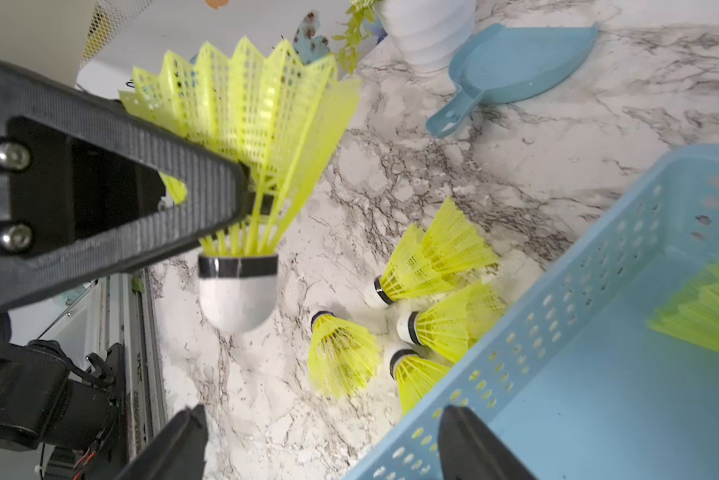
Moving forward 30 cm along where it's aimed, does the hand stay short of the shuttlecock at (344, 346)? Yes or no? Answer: No.
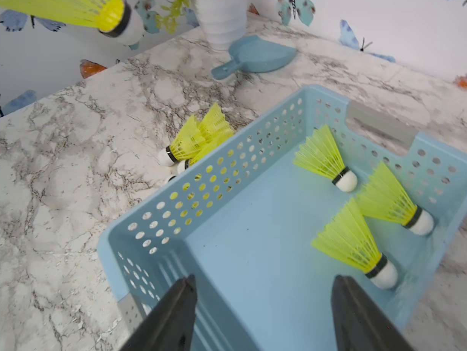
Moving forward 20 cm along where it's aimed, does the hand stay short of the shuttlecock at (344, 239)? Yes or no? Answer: No.
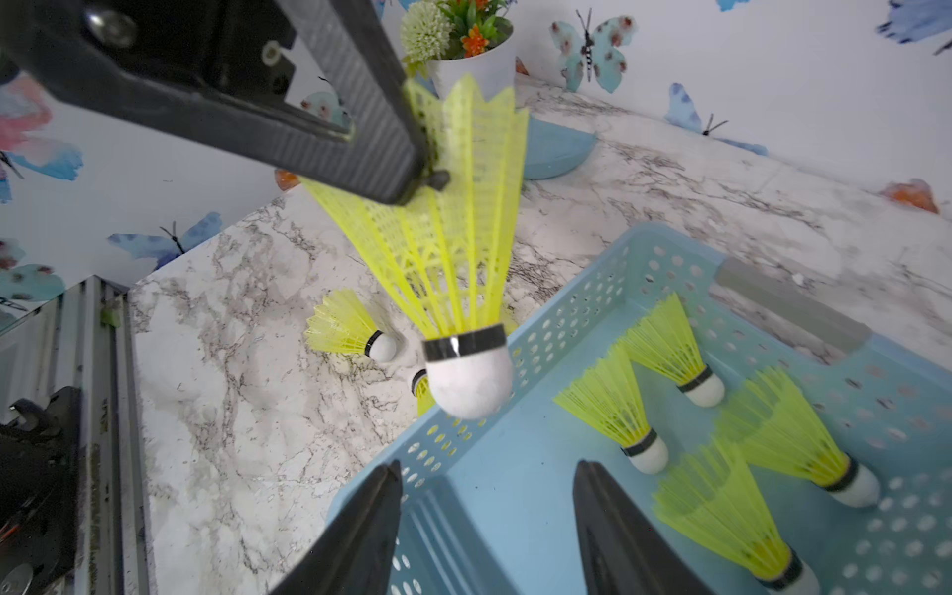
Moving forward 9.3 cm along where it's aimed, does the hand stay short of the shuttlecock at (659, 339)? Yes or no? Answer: Yes.
